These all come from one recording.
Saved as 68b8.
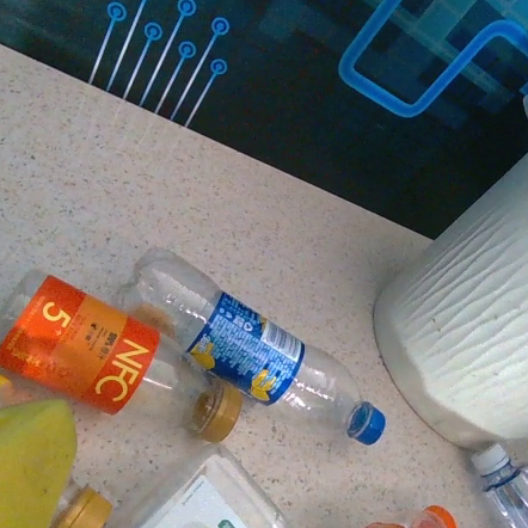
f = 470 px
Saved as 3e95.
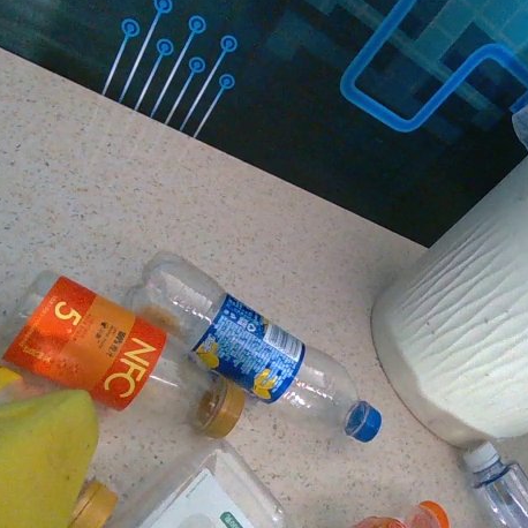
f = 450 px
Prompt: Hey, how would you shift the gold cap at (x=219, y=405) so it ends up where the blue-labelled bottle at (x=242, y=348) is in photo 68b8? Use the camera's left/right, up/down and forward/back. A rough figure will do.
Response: 13 mm right, 33 mm up and 24 mm forward.

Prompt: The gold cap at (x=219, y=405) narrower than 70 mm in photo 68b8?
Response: Yes.

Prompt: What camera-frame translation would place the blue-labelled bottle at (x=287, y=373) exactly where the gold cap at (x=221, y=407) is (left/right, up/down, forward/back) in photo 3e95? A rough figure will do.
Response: 44 mm left, 14 mm down and 36 mm back.

